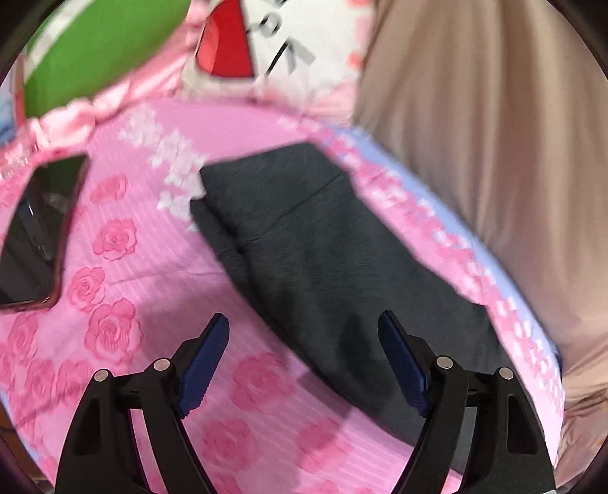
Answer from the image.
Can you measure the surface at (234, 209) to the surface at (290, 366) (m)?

0.11 meters

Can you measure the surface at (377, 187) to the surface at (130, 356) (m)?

0.35 meters

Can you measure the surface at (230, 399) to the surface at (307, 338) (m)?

0.06 meters

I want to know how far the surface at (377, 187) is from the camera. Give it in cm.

33 centimeters

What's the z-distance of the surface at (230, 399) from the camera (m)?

0.11 meters

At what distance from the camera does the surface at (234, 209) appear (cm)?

15 centimeters

